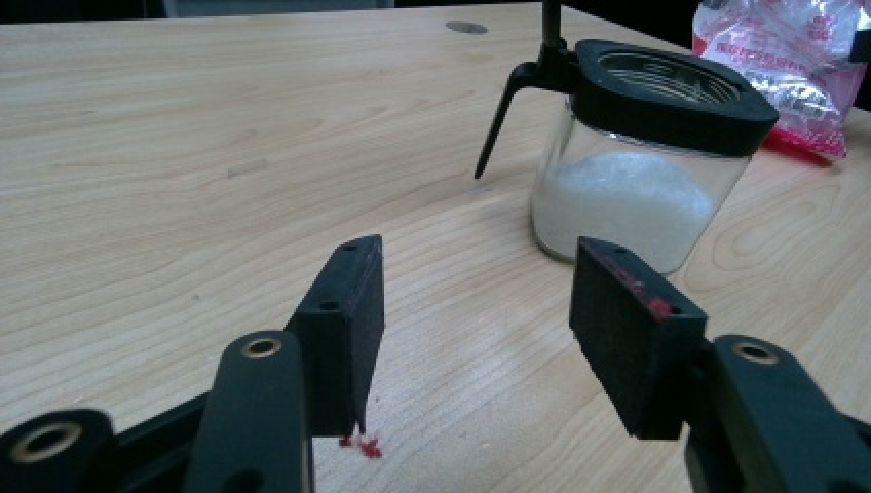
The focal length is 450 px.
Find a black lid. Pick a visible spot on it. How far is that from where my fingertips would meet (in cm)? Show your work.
Where the fingertips would meet: at (474, 276), depth ≈ 11.4 cm
Black lid: at (658, 97), depth ≈ 15.9 cm
Forward = object depth - fingertip depth = 15.9 - 11.4 = 4.5 cm
Right of the fingertips ≈ 7.0 cm
Down from the fingertips ≈ -6.1 cm
Total distance = √(forward² + right² + down²) = √(4.5² + 7.0² + (-6.1)²) = 10.3 cm
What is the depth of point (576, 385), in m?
0.160
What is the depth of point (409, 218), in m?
0.222
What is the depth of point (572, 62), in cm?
17.8
